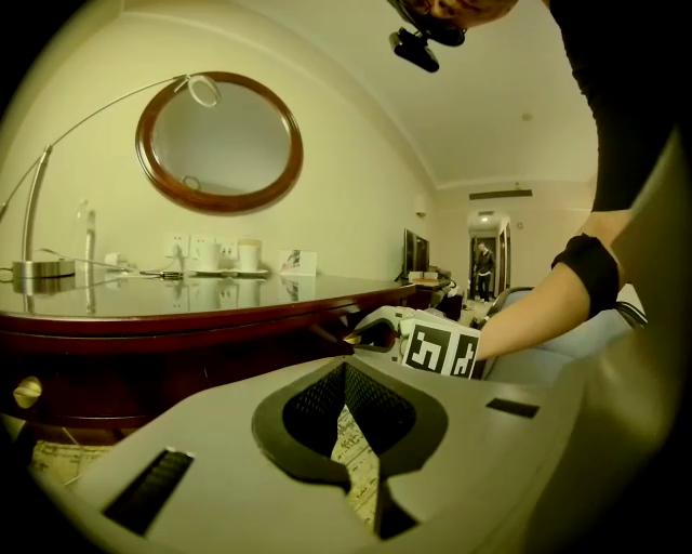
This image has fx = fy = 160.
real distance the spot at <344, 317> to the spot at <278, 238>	62 cm.
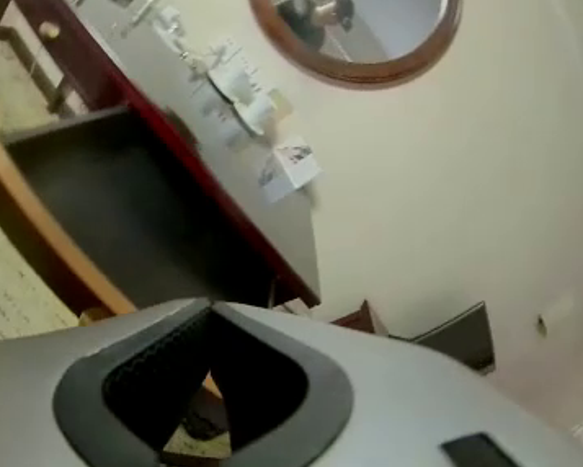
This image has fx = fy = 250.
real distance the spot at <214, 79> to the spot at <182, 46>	16 cm.
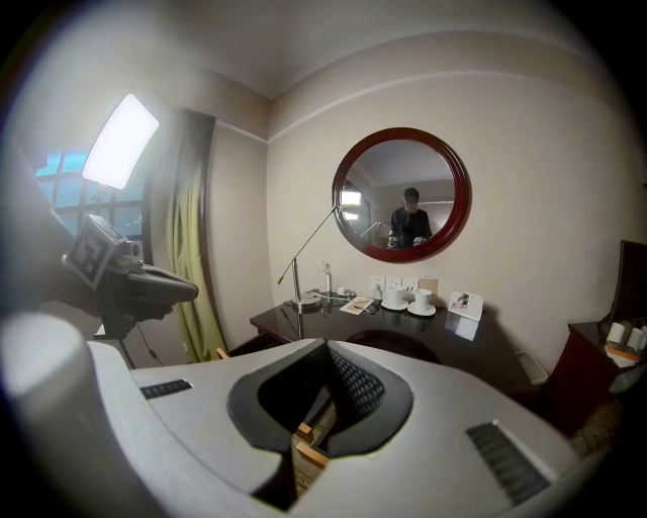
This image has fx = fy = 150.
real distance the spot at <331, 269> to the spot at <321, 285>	16 cm.
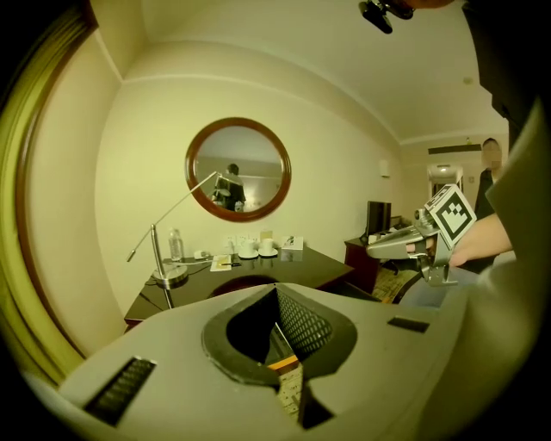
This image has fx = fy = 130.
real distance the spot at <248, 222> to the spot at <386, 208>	192 cm.
